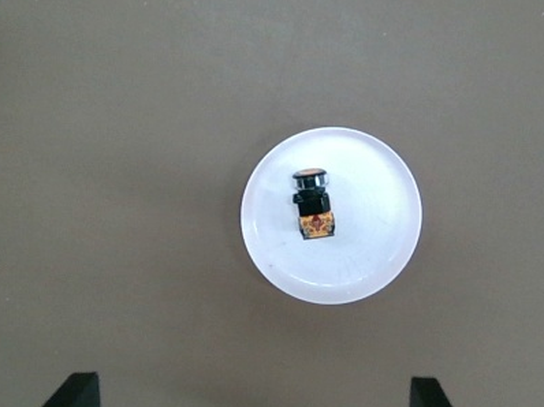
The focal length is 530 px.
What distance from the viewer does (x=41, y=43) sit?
536 millimetres

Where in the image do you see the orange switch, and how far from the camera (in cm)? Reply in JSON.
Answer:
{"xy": [313, 201], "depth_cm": 52.3}

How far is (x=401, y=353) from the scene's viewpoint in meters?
0.578

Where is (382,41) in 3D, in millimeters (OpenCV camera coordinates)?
(110, -162, 523)

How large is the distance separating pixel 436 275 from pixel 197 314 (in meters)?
0.262

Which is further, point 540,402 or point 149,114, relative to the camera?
point 540,402

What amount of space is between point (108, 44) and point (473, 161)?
39.1 centimetres

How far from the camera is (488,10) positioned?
0.514 metres

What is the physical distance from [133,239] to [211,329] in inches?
5.07

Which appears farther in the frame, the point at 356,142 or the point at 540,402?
the point at 540,402

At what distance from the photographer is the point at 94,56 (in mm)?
537

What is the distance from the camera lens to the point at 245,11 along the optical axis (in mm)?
523

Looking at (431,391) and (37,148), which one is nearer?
(431,391)

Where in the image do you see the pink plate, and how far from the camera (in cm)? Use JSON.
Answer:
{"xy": [380, 264], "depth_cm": 55.6}

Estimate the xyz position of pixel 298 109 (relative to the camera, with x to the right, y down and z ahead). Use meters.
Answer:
(0.027, -0.095, 0.538)

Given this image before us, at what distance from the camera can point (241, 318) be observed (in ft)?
1.896

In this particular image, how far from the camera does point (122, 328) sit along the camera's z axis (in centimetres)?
58.4

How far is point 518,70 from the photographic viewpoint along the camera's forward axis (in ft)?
1.714

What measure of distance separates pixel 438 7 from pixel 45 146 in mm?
423
